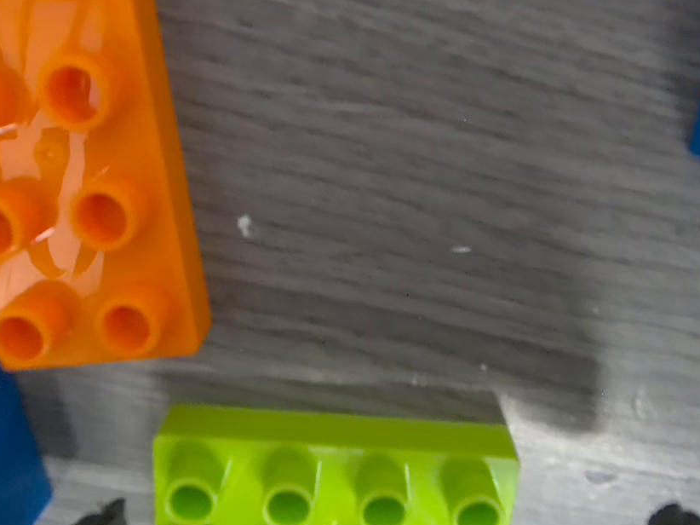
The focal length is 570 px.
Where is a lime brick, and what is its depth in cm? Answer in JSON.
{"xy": [359, 509], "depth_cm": 9.4}
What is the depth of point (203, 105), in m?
0.089
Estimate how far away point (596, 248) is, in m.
0.098
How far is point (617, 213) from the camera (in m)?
0.096
